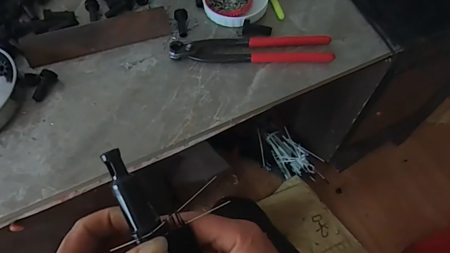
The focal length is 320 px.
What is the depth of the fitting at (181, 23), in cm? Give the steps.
Opposite edges: (180, 8), (180, 37)
Physical span across the view: about 3.8 cm
Span in pixels = 37 - 8 = 29 px
Distance = focal length * physical span / span in pixels = 320 * 3.8 / 29 = 41.9 cm
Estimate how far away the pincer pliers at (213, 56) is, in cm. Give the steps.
Opposite edges: (169, 54), (334, 54)
Physical span across the view: about 20.5 cm
Span in pixels = 334 - 169 = 165 px
Distance = focal length * physical span / span in pixels = 320 * 20.5 / 165 = 39.8 cm
